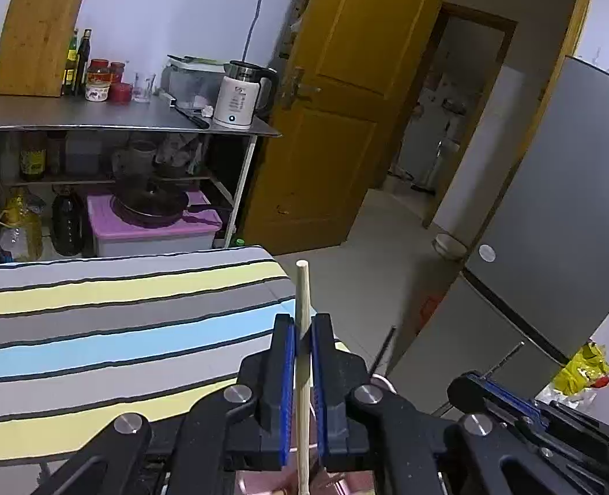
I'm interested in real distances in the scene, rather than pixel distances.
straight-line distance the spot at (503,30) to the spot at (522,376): 262.5cm
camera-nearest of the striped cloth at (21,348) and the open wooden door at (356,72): the striped cloth
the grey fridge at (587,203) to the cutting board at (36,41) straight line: 188.8cm
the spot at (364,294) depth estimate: 189.6cm
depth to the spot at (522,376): 91.9cm
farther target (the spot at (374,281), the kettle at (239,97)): the spot at (374,281)
